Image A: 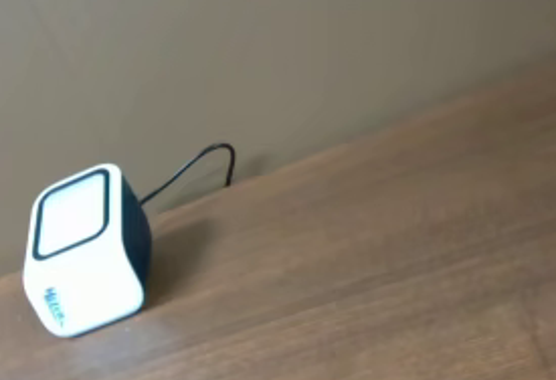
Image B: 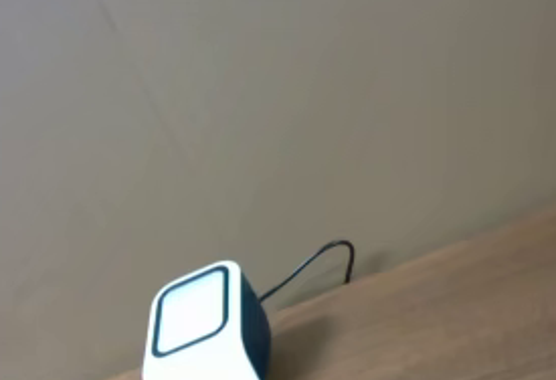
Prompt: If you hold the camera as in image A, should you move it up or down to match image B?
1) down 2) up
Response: 2

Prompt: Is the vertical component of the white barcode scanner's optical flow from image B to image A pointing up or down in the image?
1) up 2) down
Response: 1

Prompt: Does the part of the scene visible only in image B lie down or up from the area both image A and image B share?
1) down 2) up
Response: 2

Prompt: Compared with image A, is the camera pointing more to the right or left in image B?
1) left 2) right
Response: 1

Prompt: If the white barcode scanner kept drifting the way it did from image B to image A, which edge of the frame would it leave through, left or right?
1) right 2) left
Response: 2

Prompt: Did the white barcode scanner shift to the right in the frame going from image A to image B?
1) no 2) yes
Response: 2

